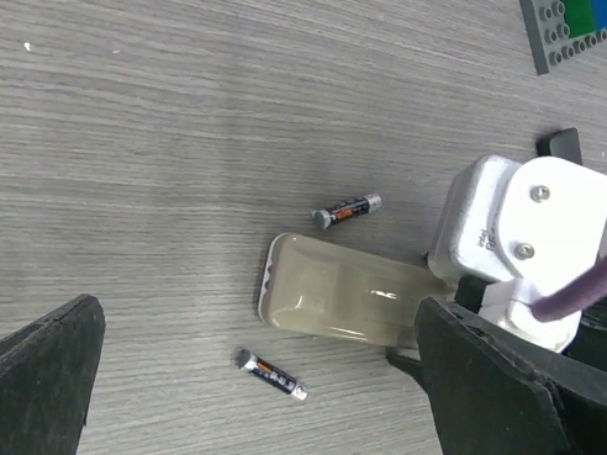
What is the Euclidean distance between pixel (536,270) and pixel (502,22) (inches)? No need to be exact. roughly 11in
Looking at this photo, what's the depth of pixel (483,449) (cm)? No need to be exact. Looks like 11cm.
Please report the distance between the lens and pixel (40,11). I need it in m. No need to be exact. It's roughly 0.22m from the lens.
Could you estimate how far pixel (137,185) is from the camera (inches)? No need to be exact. Pixel (137,185) sits about 10in away.
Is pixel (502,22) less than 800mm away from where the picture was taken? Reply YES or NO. YES
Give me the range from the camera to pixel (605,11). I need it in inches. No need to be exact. It's 15in away.
